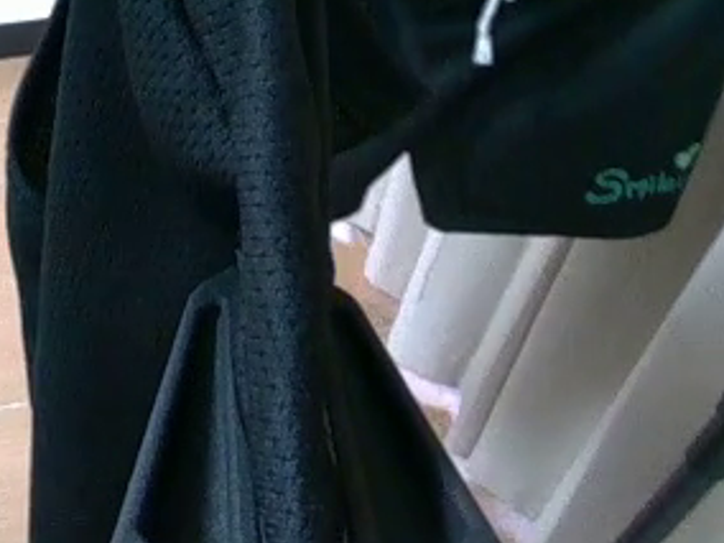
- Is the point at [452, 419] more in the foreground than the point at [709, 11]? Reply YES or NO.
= NO.
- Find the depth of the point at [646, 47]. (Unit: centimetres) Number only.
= 65.3
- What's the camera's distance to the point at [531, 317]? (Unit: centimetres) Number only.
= 117.1
